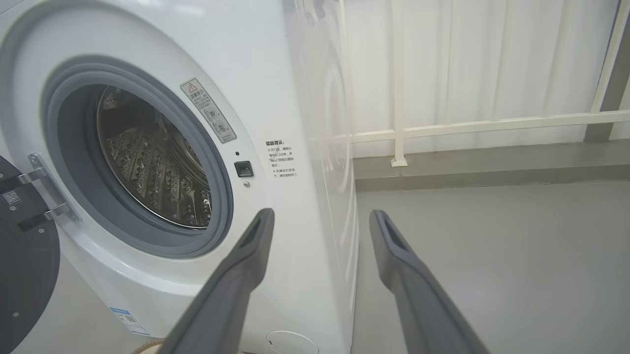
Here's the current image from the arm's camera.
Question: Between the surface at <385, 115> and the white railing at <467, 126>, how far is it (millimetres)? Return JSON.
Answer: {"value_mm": 319}

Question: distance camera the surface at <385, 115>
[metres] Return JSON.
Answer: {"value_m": 1.02}

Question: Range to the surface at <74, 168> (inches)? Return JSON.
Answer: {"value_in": 15}

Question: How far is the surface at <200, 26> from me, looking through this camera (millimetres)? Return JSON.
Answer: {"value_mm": 224}

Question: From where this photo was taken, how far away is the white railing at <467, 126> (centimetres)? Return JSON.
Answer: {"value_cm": 94}

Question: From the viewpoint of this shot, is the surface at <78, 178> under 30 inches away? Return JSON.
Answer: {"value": true}

